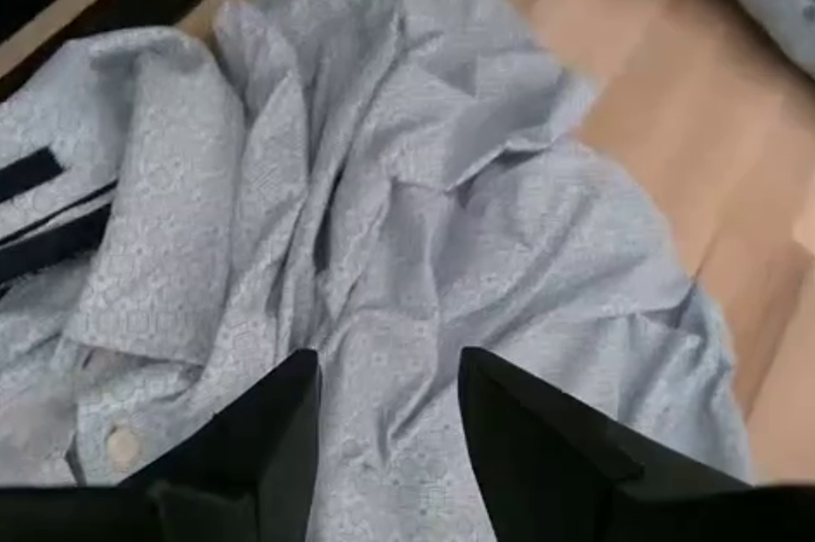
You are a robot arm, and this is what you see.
The cloth at (371, 215) — how far ahead of the fingertips along the approach axis (metres)? Answer in JSON.
Answer: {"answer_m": 0.143}
